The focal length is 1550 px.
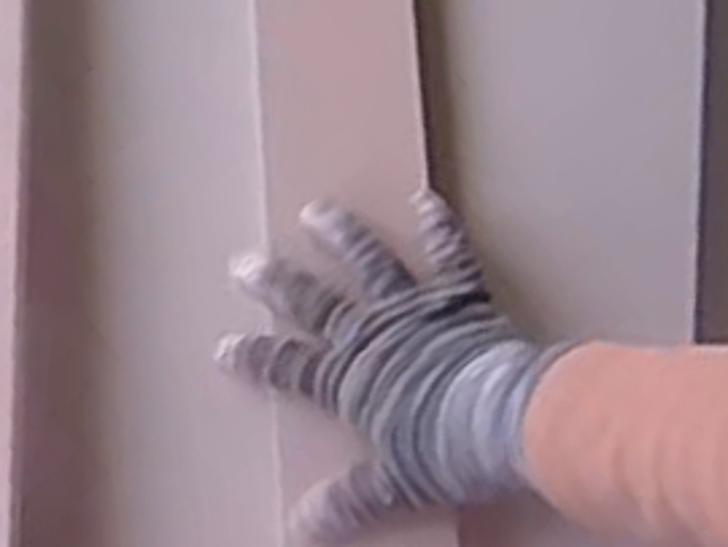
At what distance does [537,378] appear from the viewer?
606mm

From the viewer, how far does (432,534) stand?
0.690 metres

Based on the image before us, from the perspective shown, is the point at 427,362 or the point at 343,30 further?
the point at 343,30

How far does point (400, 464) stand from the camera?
2.165ft

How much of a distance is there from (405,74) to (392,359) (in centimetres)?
15.2

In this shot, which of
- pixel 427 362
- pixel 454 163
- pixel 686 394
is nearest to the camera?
pixel 686 394

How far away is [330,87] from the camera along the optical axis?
74.8 cm

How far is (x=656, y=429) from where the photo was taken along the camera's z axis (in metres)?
0.542

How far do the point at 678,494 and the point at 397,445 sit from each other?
15.2cm

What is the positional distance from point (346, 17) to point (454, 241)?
0.128 meters

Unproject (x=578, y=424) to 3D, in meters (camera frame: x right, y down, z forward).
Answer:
(0.078, 0.055, 0.570)

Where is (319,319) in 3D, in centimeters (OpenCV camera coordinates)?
(-2.0, 2.1, 69.7)

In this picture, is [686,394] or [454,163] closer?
[686,394]

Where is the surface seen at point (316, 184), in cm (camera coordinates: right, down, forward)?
(-2.3, -4.3, 73.8)

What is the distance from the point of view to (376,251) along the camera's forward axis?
0.703 metres

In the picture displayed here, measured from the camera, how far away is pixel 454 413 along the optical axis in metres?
0.637

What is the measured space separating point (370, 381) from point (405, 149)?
0.126 m

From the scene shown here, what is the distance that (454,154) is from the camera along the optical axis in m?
0.750

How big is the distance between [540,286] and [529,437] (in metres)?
0.184

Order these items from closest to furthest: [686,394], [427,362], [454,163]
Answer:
[686,394]
[427,362]
[454,163]

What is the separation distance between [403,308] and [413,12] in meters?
0.160

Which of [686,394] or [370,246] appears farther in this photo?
[370,246]

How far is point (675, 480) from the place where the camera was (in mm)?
539
